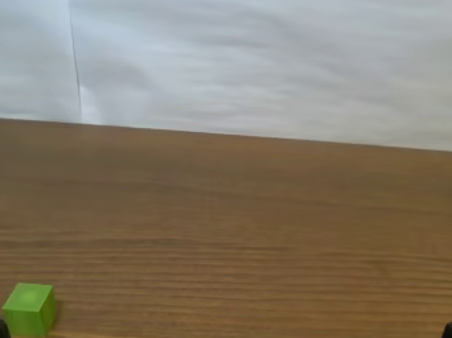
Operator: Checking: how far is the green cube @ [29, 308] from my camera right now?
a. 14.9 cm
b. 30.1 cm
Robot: b
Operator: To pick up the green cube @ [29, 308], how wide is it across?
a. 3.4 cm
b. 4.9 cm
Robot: a
